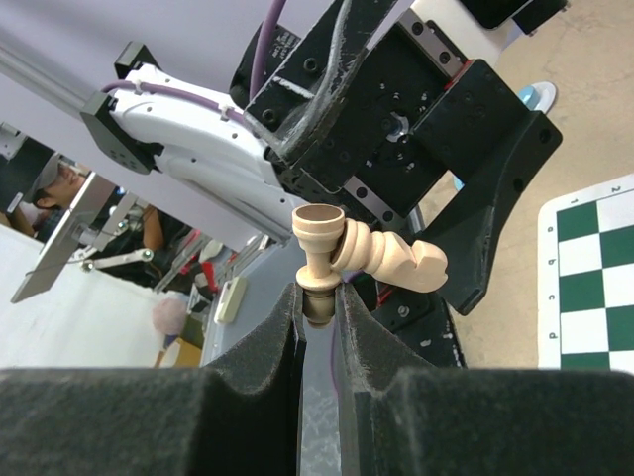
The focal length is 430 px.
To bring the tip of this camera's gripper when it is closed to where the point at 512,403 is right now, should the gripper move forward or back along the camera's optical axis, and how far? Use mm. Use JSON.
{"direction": "back", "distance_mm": 118}

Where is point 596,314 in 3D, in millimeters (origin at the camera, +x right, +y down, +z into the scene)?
(231, 63, 347)

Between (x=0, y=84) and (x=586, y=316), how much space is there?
3.426 feet

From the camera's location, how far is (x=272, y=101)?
7.44 inches

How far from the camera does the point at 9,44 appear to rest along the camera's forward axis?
0.665 metres

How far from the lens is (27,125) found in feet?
3.060

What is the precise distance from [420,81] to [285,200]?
0.271 m

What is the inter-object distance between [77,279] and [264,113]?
3.064m

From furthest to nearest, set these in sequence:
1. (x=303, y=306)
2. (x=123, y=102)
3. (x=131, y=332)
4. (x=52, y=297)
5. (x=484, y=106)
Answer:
(x=131, y=332), (x=52, y=297), (x=123, y=102), (x=484, y=106), (x=303, y=306)

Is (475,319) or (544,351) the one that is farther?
(475,319)

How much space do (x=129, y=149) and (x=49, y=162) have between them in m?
0.788

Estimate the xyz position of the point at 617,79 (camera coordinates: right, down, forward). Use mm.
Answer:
(320, -168, 450)

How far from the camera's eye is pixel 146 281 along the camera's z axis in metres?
1.756

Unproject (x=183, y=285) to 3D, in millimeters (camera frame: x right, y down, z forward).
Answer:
(-525, 186, 1704)

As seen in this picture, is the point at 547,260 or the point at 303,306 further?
the point at 547,260

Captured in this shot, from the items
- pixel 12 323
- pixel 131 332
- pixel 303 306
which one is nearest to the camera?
pixel 303 306

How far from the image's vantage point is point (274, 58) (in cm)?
26.4

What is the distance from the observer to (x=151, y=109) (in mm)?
403

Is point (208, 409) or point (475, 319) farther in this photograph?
point (475, 319)

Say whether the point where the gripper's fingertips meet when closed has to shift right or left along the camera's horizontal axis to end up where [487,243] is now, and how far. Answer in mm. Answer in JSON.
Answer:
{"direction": "right", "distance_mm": 66}

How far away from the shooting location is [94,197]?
1.128m

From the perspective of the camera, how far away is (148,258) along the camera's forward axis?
1.607m

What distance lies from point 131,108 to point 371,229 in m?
0.287

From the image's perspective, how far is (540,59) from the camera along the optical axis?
56.3cm

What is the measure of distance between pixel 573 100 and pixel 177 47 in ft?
1.814

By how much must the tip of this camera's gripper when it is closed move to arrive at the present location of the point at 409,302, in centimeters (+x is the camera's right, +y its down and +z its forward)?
(11.1, 6.1, 36.7)

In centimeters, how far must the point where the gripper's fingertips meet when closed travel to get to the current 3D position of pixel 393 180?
10.4
